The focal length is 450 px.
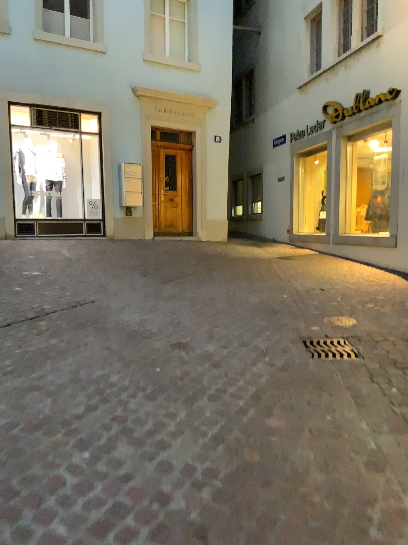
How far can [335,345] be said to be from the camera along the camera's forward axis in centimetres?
367

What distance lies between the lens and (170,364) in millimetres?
3119

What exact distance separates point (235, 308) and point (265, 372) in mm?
1734

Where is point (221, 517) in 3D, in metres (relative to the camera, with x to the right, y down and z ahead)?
(0.07, 0.94, 1.69)

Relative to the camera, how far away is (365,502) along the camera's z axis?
1808mm

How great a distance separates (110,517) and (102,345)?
1.83m

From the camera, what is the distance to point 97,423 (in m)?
2.29

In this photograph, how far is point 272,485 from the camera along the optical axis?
188 cm

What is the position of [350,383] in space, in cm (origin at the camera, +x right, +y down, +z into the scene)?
(95, 75, 291)

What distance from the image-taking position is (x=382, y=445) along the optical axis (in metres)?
2.23

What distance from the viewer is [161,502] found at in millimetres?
1752

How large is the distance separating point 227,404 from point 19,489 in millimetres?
1174

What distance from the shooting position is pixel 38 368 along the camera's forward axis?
292 cm

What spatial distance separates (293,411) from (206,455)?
68cm

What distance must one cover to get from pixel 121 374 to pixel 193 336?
95 cm

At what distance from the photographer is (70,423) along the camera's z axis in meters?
2.27

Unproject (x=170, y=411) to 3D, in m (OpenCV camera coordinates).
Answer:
(-0.18, 0.79, 2.47)
